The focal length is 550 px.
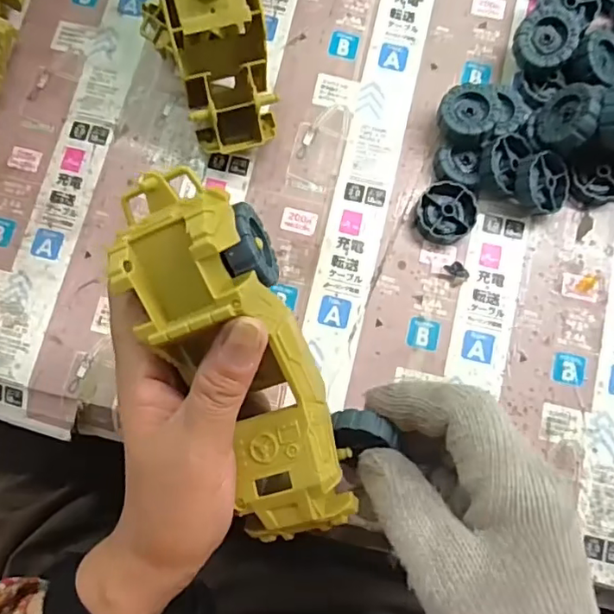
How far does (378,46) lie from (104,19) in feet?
0.66

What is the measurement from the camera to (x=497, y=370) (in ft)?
1.19

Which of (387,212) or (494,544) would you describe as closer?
(494,544)

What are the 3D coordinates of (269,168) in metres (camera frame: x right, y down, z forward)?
(-0.028, -0.094, 0.384)

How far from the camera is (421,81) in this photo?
16.02 inches

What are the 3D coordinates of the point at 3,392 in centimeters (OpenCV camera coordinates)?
(-20.3, 5.7, 34.9)

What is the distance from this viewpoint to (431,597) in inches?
8.69

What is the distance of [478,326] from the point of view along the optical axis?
370 mm

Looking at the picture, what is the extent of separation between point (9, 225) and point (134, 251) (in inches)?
8.22

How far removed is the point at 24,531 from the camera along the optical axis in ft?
1.31

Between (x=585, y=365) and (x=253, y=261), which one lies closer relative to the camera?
(x=253, y=261)

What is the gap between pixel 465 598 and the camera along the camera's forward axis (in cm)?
21.6

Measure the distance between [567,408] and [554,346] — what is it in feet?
0.13

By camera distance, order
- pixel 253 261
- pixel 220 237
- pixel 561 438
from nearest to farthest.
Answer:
pixel 220 237, pixel 253 261, pixel 561 438

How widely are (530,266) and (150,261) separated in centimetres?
26.6

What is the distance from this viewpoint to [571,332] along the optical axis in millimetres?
373

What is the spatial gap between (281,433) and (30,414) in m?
0.20

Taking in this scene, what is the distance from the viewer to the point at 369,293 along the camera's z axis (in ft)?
1.21

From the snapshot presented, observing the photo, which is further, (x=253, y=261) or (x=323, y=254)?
(x=323, y=254)

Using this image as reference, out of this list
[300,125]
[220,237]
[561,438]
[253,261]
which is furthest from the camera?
[300,125]

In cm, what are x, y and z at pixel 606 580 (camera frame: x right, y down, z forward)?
(18.2, 16.8, 33.7)

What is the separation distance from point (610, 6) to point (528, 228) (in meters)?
0.17

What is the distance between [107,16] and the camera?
0.41m
